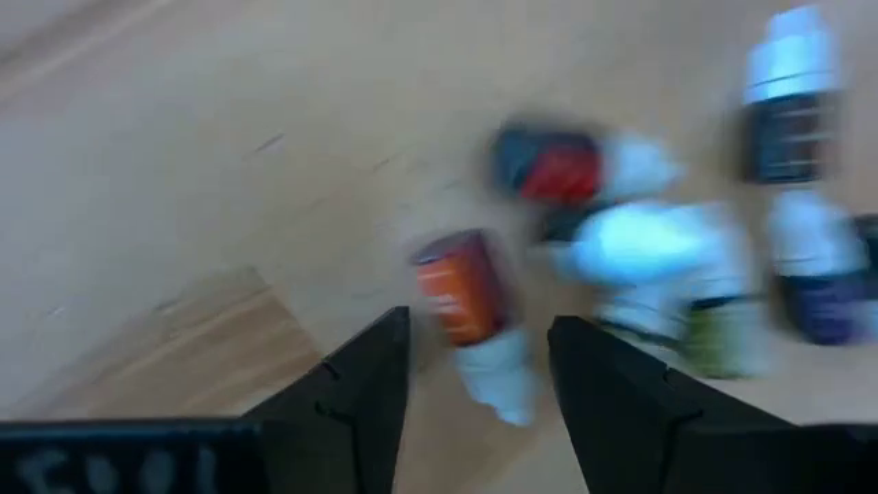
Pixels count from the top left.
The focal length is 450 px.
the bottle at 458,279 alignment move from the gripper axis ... 0.6 cm to the left / 1.4 cm up.
